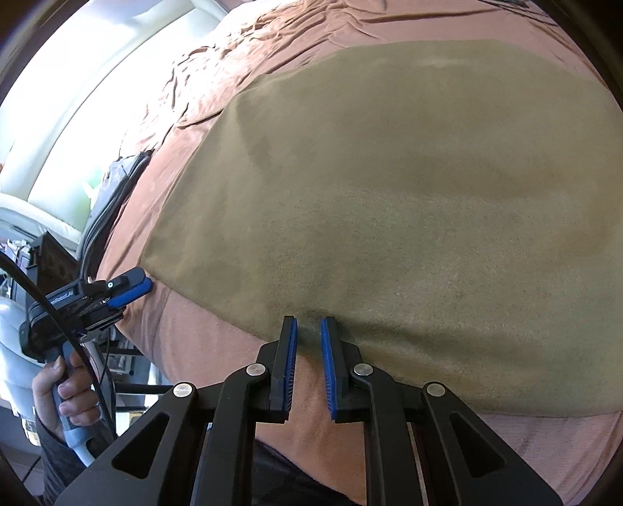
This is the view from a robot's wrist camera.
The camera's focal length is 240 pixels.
Input: In the actual world, pixel (114, 124) is how far from pixel (490, 395)?
[1] 22.0 inches
[2] 33.0 inches
[3] 49.5 inches
[4] 74.2 inches
Output: 3
Input: Give me the depth of pixel (351, 72).
[1] 14.9 inches
[2] 6.8 inches
Output: 2
Input: How far from the camera would you say pixel (490, 395) is?
[1] 2.9 inches
[2] 5.4 inches
[3] 1.5 inches
[4] 10.4 inches
Output: 1
Input: Which one's further back, pixel (352, 89) or pixel (114, 124)?
[1] pixel (114, 124)
[2] pixel (352, 89)
Output: 1
Input: Given pixel (385, 189) and pixel (408, 363), return the one farther from the camera.
[1] pixel (408, 363)
[2] pixel (385, 189)
Output: 2
Input: Along the viewing direction, how far away is pixel (430, 125)?
[1] 4.9 inches
[2] 8.1 inches
Output: 1
